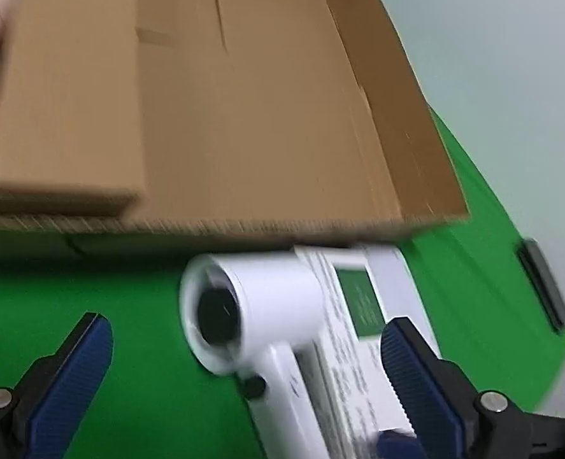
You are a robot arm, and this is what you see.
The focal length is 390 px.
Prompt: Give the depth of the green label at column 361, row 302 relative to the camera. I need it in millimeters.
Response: Approximately 240 mm

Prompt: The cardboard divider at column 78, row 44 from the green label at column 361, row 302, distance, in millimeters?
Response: Approximately 211 mm

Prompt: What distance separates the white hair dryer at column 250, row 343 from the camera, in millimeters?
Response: Approximately 176 mm

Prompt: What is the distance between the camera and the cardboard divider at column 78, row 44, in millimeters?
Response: Approximately 132 mm

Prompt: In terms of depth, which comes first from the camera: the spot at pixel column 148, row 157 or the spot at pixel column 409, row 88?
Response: The spot at pixel column 148, row 157

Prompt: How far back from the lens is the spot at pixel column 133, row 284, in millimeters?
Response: Approximately 198 mm

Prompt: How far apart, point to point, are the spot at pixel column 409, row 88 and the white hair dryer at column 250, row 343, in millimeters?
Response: Approximately 313 mm

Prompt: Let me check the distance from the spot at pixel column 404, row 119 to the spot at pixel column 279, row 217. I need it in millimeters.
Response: Approximately 190 mm

